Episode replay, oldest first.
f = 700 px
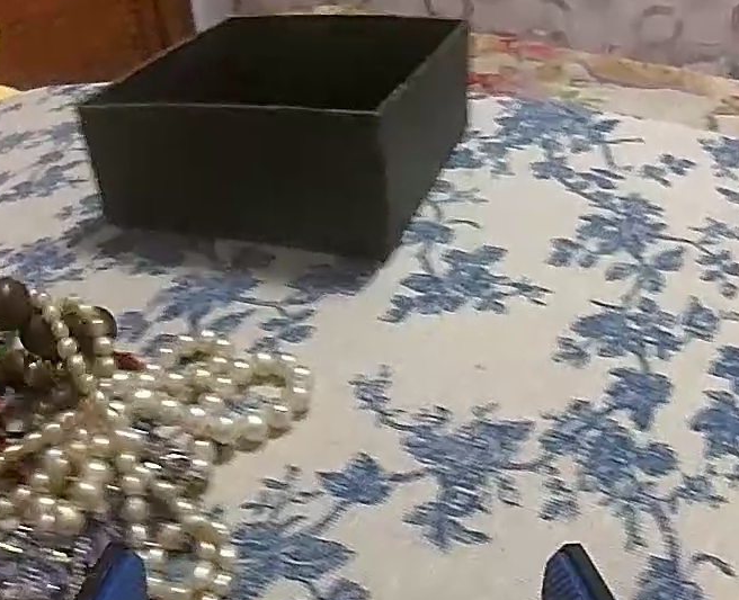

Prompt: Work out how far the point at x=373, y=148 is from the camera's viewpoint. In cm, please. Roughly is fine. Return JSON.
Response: {"result_cm": 22}

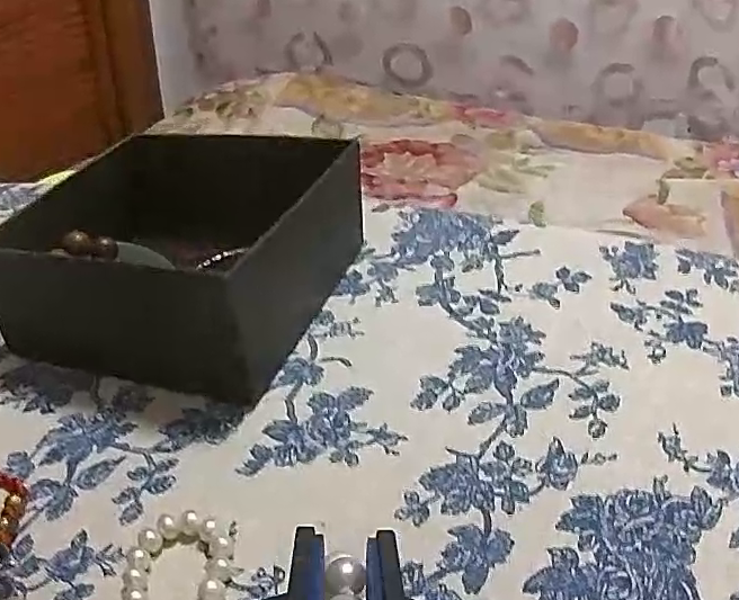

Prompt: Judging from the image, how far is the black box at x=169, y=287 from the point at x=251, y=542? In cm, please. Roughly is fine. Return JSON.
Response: {"result_cm": 9}

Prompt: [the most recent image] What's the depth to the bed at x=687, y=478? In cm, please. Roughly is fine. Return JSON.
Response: {"result_cm": 21}

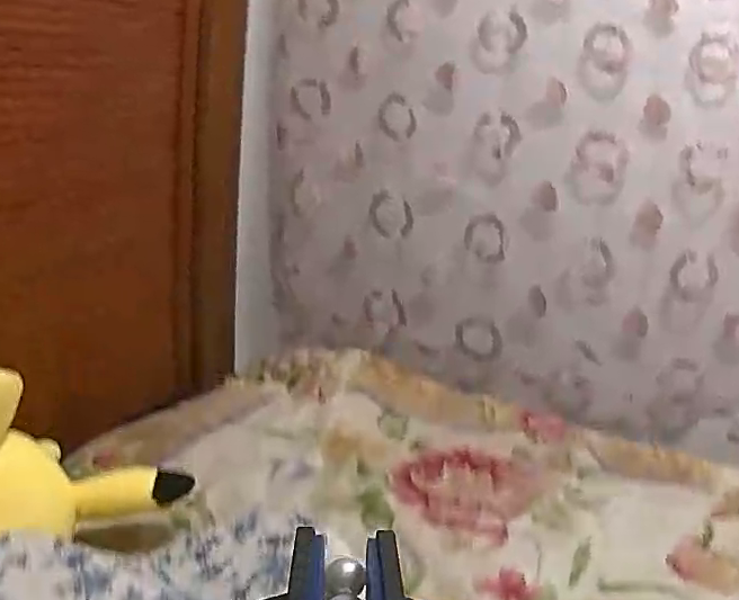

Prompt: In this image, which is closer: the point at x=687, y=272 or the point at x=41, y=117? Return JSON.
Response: {"result": "point at x=41, y=117"}

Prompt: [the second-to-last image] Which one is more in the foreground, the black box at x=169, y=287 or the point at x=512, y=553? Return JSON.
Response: {"result": "point at x=512, y=553"}

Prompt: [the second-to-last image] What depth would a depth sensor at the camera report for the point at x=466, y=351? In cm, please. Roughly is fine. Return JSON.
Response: {"result_cm": 27}

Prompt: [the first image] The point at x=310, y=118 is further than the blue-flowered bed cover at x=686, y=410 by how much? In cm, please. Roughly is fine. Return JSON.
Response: {"result_cm": 4}

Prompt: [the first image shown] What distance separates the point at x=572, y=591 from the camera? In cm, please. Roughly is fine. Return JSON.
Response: {"result_cm": 10}

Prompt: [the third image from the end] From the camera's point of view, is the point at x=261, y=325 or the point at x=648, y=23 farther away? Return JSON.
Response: {"result": "point at x=648, y=23"}

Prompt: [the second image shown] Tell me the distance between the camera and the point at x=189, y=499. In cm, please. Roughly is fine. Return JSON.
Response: {"result_cm": 21}

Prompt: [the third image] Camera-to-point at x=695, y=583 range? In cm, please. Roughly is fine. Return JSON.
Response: {"result_cm": 92}

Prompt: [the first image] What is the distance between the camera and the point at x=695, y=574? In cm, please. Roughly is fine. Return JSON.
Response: {"result_cm": 14}

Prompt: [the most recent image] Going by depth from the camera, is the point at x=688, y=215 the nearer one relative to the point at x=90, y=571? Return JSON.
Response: {"result": false}

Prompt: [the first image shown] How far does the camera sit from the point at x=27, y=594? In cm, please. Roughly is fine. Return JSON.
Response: {"result_cm": 14}

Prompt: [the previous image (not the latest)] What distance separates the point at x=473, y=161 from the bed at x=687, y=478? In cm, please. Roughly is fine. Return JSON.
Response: {"result_cm": 107}

